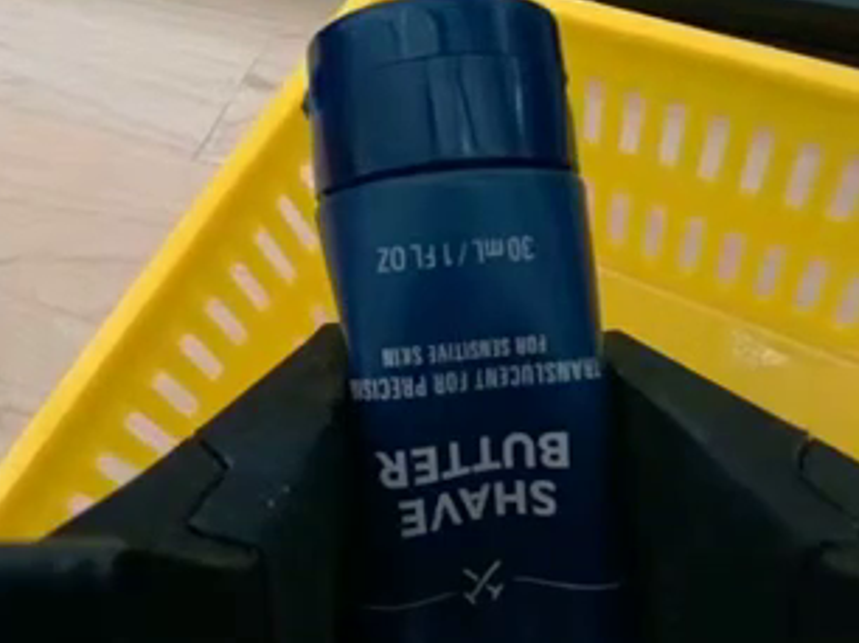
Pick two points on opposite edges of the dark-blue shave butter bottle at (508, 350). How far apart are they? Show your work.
Physical size ≈ 2.4 cm
Edges: (349, 365), (600, 342)
Size in pixels = √((600 - 349)² + (365 - 342)²) = 252 px
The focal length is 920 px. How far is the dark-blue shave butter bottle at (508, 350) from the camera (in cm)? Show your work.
Depth = focal length · physical size / size in pixels = 920 · 2.4 / 252 = 8.8 cm
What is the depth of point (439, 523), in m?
0.080
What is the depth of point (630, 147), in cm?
15.9
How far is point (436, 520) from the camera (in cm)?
8.0
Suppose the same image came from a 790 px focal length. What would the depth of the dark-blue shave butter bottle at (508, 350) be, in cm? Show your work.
Depth = focal length · physical size / size in pixels = 790 · 2.4 / 252 = 7.5 cm
